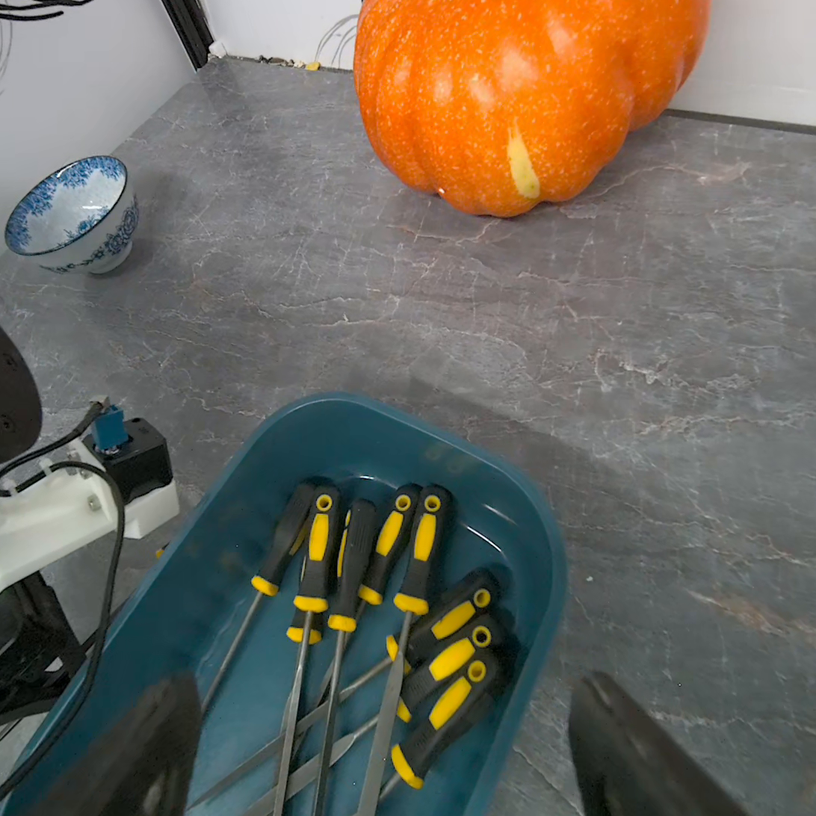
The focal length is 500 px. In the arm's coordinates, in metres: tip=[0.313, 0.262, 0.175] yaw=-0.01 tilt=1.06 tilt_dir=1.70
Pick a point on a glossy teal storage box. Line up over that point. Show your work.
Glossy teal storage box: at (340, 438)
Where the gripper would land: (472, 738)
Gap right in the picture ≈ -0.059 m
Gap up in the picture ≈ 0.135 m
Picture right, in the arm's axes = (cos(yaw), sin(yaw)) = (cos(-0.01), sin(-0.01)) = (1.000, -0.010)
Picture up, in the arm's axes = (-sin(yaw), cos(yaw)) = (0.010, 1.000)
Move = gap right × picture right + gap up × picture up = -0.059 × (1.000, -0.010) + 0.135 × (0.010, 1.000) = (-0.058, 0.136) m
Goal = tip + move = (0.313, 0.262) + (-0.058, 0.136) = (0.255, 0.398) m
Distance to move = √((-0.058)² + 0.136²) = 0.148 m
Lined up already (within 0.02 m)? 0.148 ≥ 0.02, so no
